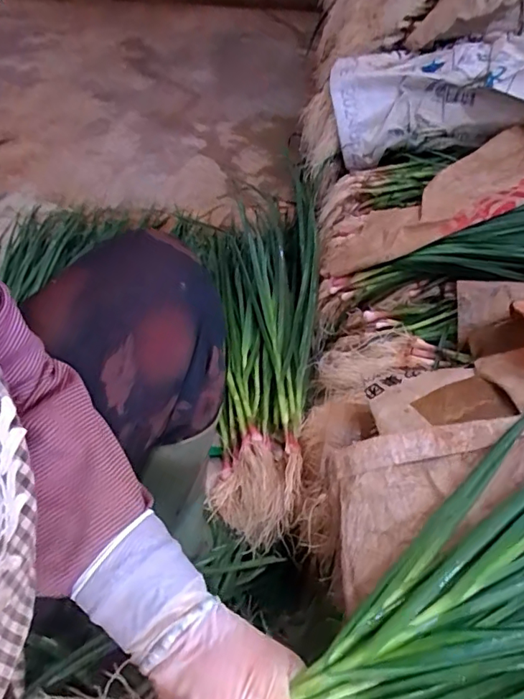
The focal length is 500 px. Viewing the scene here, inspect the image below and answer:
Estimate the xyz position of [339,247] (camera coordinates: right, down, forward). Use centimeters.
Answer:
(12.0, -15.6, 77.6)

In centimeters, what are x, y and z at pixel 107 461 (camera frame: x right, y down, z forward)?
(-9.8, 7.0, 31.8)

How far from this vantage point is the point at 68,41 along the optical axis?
174.5 cm

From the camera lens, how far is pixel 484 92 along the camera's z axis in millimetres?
740

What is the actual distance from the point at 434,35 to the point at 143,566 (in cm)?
87.1

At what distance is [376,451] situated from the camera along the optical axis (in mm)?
391

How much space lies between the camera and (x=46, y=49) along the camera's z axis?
5.602ft

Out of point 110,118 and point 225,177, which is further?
point 110,118

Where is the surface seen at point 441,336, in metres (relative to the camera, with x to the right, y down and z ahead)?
(0.232, -0.016, 0.650)

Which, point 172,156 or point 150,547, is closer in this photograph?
point 150,547

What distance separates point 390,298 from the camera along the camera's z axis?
70.8cm

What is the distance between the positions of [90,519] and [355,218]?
0.650m

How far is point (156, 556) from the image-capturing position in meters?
0.295

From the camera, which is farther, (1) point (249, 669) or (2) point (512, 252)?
(2) point (512, 252)

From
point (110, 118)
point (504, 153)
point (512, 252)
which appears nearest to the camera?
point (512, 252)

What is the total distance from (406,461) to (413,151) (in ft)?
2.012

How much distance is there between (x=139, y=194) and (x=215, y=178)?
7.26 inches

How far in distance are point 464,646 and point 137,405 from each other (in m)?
0.247

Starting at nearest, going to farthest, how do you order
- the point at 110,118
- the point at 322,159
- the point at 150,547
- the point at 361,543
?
the point at 150,547 < the point at 361,543 < the point at 322,159 < the point at 110,118

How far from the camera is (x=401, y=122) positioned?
0.803 meters

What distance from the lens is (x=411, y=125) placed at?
0.809 metres

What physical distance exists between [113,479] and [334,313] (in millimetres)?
493

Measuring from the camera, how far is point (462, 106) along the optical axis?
784 mm
